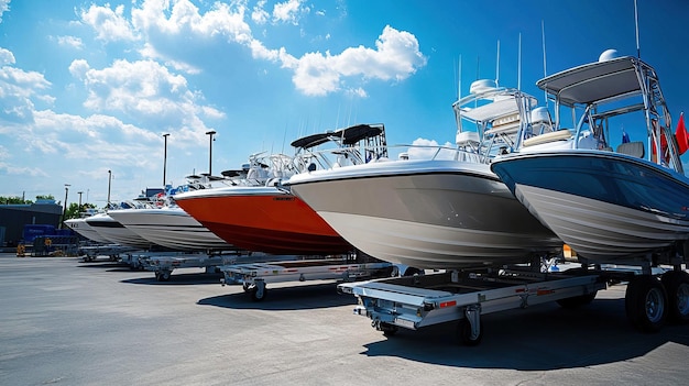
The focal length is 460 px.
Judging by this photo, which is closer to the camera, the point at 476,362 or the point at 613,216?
the point at 476,362

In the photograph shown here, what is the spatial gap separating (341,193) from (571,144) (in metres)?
3.00

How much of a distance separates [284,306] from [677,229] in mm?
5949

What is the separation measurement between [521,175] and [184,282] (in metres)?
9.33

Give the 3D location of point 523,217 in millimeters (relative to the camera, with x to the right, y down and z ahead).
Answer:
(2452, 332, 6309)

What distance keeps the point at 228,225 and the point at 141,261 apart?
5.40m

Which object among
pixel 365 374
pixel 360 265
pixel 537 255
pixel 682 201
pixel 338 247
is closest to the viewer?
pixel 365 374

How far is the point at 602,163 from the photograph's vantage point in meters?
5.04

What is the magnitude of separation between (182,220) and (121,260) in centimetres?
775

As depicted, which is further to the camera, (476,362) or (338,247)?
(338,247)

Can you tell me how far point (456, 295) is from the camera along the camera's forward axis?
4922mm

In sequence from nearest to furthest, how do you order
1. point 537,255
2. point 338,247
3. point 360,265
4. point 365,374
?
point 365,374, point 537,255, point 360,265, point 338,247

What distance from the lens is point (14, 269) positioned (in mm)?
16141

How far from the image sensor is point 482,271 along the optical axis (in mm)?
7137

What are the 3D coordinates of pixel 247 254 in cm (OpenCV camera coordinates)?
(-290, 183, 1370)

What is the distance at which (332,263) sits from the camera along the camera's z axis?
31.2ft

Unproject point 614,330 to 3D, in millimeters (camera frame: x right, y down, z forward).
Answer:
(3438, 1750, 5855)

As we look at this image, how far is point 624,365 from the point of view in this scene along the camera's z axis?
14.0 ft

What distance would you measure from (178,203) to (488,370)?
834 cm

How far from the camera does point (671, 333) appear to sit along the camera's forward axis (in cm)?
569

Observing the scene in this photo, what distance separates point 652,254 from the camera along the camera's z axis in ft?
21.7

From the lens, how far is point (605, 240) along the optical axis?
230 inches
